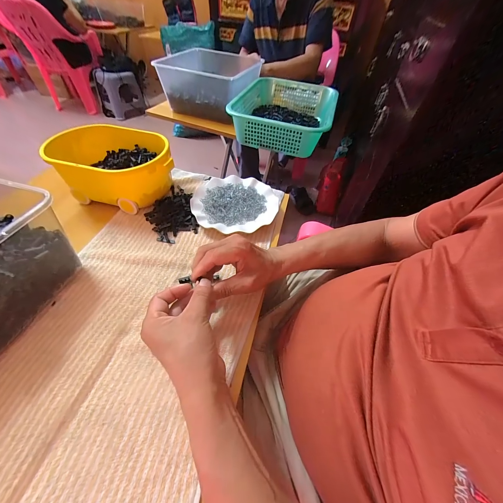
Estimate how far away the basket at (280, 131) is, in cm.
75.9
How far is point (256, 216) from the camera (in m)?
0.485
